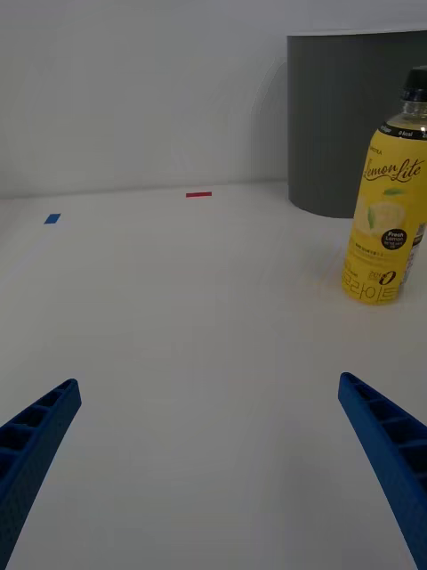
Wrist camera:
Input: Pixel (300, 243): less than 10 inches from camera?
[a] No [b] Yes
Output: a
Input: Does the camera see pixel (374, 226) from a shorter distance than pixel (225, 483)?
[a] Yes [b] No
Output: b
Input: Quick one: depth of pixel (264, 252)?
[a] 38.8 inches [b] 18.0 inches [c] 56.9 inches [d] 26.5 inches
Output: b
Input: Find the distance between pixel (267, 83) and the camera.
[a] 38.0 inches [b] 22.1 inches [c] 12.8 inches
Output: b
